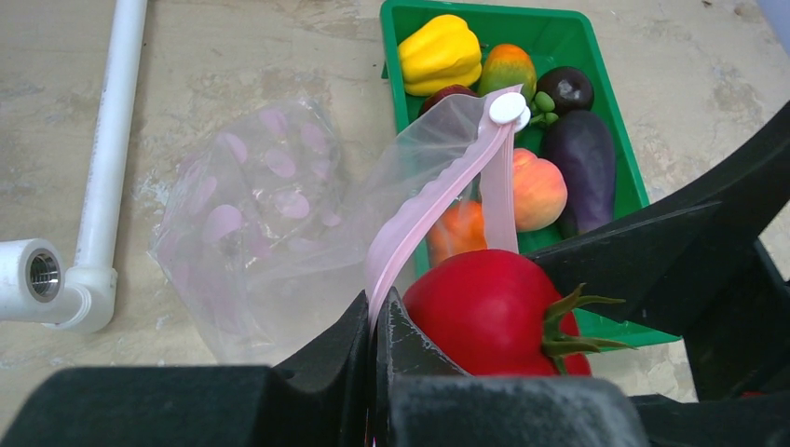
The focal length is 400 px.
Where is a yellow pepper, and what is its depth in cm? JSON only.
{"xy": [440, 55], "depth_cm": 40.1}
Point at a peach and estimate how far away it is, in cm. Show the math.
Pixel: (538, 182)
Edges: (540, 158), (540, 228)
Span in the image = 228 - 158 = 70 px
Real span ≈ 6.4 cm
Distance from the camera = focal length × real span / span in the image = 400 × 6.4 / 70 = 36.6 cm
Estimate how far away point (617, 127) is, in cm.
41.8
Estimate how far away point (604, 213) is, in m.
0.392
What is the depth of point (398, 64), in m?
0.389
